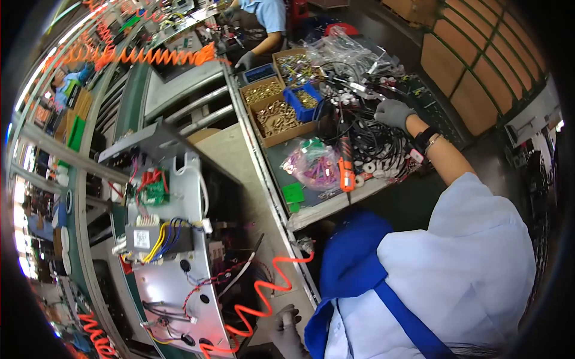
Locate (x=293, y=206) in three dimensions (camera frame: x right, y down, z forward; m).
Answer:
(0.020, 0.108, 0.597)

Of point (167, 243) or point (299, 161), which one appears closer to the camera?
point (167, 243)

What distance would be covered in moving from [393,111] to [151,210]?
0.653 meters

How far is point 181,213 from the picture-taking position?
354 millimetres

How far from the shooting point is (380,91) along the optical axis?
2.240ft

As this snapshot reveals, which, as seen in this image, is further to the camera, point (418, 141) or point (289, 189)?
point (289, 189)

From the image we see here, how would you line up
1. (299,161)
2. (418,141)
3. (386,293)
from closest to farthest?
1. (386,293)
2. (418,141)
3. (299,161)

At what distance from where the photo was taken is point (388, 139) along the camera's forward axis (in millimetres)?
582

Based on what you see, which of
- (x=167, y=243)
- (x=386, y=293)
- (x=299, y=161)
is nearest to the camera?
(x=386, y=293)

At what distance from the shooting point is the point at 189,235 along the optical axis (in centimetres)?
32.9

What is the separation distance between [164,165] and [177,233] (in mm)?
210

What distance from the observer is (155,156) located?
0.385m

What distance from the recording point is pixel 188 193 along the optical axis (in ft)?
1.186

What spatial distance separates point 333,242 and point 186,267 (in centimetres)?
45.1

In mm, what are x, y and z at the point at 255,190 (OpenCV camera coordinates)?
(-115, 64, 657)

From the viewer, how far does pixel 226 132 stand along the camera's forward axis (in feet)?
2.514

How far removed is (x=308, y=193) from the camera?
60.9cm

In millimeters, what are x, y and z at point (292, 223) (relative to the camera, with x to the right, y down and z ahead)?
(17, 163, 585)

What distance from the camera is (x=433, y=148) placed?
0.295 metres

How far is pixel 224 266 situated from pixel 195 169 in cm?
27.0

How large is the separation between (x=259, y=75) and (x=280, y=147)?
0.384 meters

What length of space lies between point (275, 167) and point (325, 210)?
0.759 feet
